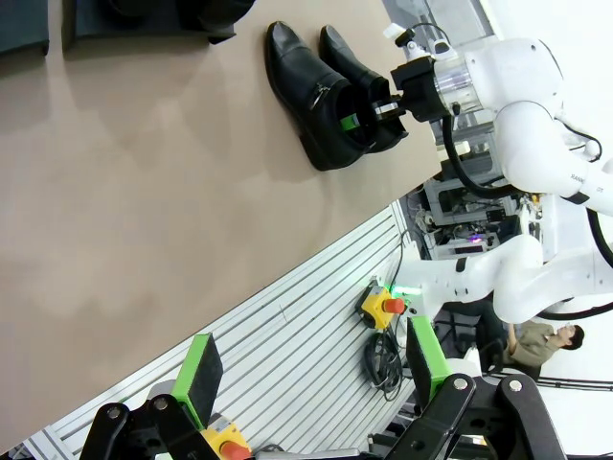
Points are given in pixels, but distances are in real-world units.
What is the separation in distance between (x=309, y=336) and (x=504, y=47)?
63.8 cm

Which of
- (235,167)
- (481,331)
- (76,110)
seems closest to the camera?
(76,110)

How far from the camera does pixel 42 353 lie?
0.888 ft

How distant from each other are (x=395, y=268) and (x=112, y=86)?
818mm

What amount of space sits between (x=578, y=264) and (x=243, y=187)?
27.32 inches

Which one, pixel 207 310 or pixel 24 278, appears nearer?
pixel 24 278

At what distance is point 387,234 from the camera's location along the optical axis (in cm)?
94.8

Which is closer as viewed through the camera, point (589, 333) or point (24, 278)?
point (24, 278)

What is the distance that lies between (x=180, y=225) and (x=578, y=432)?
9.905ft

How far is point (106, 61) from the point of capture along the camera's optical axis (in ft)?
1.110

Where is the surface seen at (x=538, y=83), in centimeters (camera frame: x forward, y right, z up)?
(34.7, 29.6, 19.5)

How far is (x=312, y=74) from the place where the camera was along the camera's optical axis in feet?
1.647

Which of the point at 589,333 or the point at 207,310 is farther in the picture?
the point at 589,333

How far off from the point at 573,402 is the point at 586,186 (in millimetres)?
2806

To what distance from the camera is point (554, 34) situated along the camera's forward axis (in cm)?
263.1

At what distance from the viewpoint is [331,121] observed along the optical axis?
50.6cm

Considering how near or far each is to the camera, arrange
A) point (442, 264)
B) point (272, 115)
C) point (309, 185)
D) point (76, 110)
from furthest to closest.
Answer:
point (442, 264)
point (309, 185)
point (272, 115)
point (76, 110)

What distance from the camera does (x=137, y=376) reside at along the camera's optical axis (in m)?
0.465

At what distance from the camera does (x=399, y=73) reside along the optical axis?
46.0cm

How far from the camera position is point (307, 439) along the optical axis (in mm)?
693

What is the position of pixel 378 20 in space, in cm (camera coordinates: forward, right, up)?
(80.3, 19.2, 58.1)

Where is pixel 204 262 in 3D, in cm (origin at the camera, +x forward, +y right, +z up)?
(42.2, -12.9, -3.2)

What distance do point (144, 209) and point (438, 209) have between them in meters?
2.688
